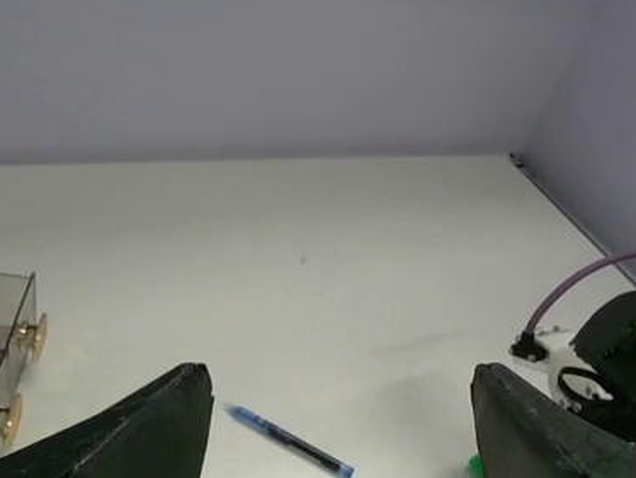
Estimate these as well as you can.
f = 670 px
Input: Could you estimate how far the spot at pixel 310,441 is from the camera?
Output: Around 55.0 cm
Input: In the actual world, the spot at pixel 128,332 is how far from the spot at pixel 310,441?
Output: Around 18.9 cm
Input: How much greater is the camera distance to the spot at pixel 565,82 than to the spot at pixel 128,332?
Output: Around 43.6 cm
